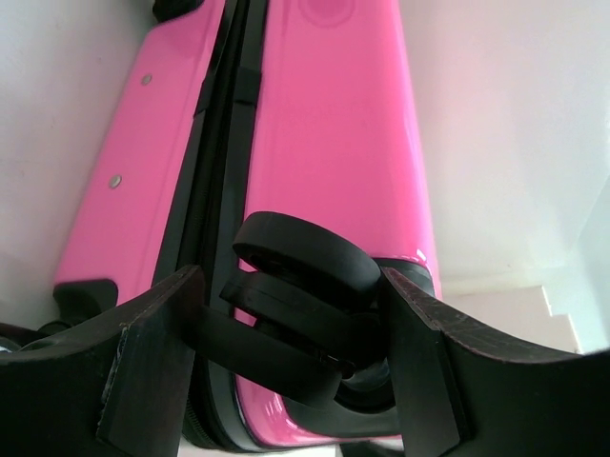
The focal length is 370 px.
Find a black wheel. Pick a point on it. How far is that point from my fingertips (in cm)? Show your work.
Where the fingertips would meet: pixel (293, 274), depth ~ 14.9 cm
Black wheel: pixel (289, 248), depth ~ 11.1 cm
Forward = object depth - fingertip depth = 11.1 - 14.9 = -3.8 cm
Right of the fingertips ~ 0.0 cm
Down from the fingertips ~ -1.2 cm
Straight-line distance = sqrt(forward**2 + right**2 + down**2) = sqrt((-3.8)**2 + 0.0**2 + (-1.2)**2) = 4.0 cm
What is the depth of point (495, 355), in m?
0.062
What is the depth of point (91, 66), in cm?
29.3
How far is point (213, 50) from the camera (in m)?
0.274
